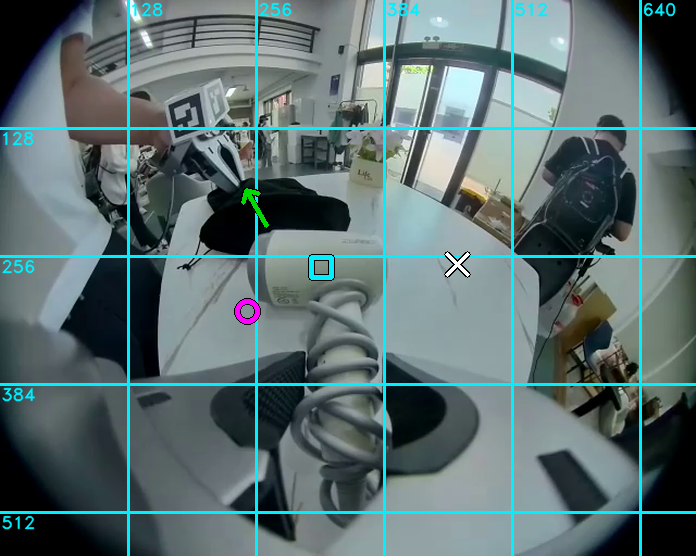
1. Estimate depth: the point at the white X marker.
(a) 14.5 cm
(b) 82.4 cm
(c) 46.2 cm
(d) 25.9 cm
d
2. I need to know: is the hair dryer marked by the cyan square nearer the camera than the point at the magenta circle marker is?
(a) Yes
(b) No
a
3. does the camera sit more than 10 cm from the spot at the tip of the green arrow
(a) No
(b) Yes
b
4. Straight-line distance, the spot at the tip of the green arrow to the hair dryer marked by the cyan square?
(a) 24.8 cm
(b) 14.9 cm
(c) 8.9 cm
a
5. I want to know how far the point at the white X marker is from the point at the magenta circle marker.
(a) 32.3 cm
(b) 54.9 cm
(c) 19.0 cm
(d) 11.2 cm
a
